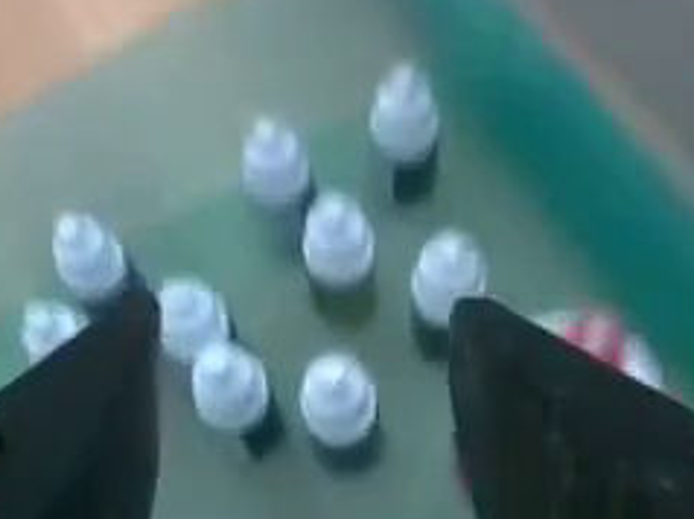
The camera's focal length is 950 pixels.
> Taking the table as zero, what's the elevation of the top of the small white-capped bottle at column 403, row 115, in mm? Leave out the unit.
46
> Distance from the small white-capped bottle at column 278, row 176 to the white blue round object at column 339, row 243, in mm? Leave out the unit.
27
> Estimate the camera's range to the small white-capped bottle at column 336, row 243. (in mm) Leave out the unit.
232
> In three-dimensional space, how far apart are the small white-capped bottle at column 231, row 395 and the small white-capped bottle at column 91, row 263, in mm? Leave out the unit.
52
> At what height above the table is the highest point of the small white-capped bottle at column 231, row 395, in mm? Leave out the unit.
43
